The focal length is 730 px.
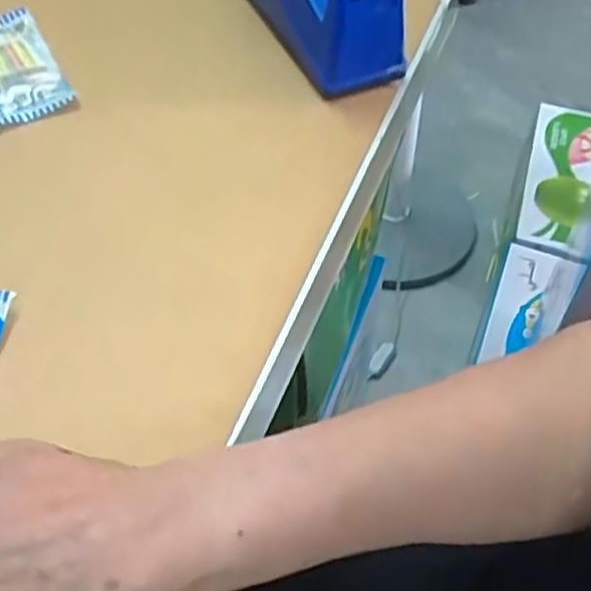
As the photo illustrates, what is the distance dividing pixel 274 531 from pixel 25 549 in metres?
0.079

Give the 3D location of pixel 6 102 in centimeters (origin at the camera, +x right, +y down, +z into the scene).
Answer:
(-17.6, -11.7, 46.4)

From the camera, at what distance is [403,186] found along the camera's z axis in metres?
1.243

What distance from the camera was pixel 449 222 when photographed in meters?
1.242

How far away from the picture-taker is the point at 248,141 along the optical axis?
18.28 inches

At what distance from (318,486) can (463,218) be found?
41.05 inches

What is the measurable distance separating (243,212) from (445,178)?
2.921 ft

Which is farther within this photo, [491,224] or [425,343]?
[491,224]

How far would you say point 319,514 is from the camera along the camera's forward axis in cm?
25.6

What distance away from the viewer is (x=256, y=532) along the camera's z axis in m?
0.246

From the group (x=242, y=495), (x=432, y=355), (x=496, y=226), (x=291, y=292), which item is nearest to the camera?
(x=242, y=495)

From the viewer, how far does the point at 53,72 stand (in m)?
0.481

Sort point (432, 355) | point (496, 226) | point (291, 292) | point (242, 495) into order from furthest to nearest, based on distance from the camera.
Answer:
1. point (496, 226)
2. point (432, 355)
3. point (291, 292)
4. point (242, 495)

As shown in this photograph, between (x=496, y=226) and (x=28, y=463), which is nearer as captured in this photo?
(x=28, y=463)

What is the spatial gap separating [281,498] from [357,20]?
0.305m

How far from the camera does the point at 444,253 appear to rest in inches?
47.66

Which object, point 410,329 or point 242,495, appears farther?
point 410,329

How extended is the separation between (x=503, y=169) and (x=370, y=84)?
883 mm

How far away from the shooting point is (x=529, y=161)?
1.188 meters

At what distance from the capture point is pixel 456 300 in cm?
115.1

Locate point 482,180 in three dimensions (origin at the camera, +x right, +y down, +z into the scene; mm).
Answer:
(326, -200, 1272)

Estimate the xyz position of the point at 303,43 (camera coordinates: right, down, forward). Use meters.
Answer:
(0.006, -0.159, 0.473)

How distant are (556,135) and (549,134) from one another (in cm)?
1.1
